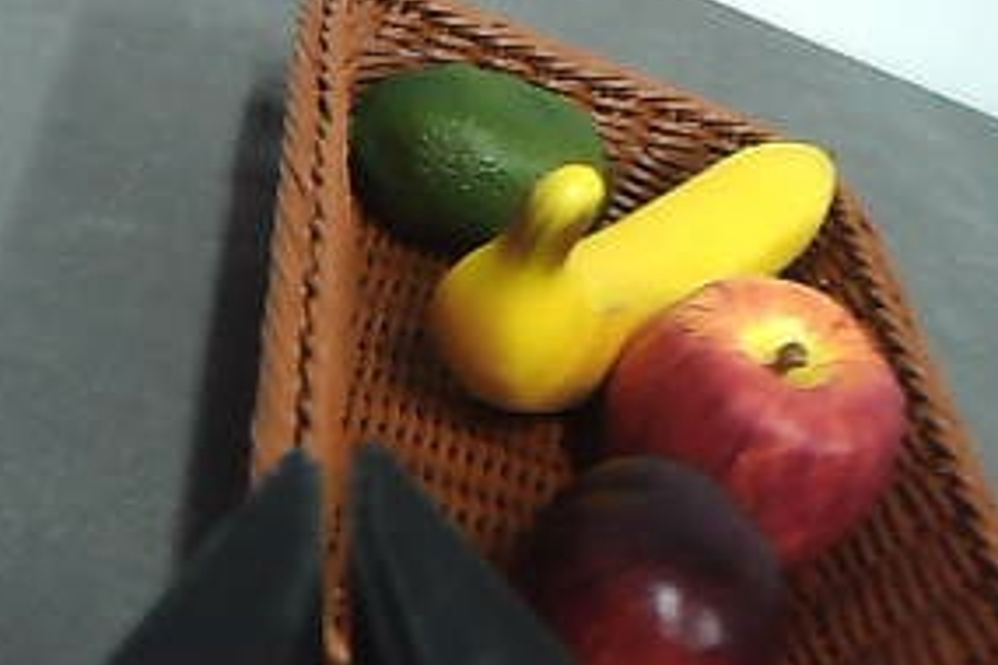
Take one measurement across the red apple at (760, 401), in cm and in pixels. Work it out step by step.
Actual size: about 6.7 cm
Edges: (645, 329), (888, 482)
Size in pixels = sqrt((888 - 645)^2 + (482 - 329)^2) = 287 px
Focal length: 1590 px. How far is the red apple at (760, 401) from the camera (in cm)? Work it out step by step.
Depth = focal length * actual size / size in pixels = 1590 * 6.7 / 287 = 37.1 cm
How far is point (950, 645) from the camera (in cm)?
37.3
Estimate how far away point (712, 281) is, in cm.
41.4
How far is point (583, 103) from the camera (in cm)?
51.3
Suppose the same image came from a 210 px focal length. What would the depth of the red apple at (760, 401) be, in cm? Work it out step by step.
Depth = focal length * actual size / size in pixels = 210 * 6.7 / 287 = 4.9 cm
